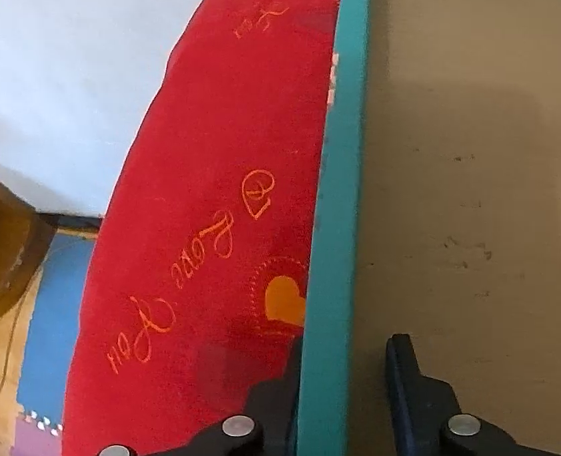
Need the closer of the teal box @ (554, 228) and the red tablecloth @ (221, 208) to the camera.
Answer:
the teal box
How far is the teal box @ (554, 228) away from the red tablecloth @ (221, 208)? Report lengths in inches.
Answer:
5.4 in
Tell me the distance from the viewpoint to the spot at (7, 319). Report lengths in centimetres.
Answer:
106.2 cm
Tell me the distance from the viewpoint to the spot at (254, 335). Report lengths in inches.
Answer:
5.7 in
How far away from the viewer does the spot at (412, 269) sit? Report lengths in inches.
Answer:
5.5 in
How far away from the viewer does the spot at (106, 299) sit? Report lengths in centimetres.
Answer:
16.7 cm
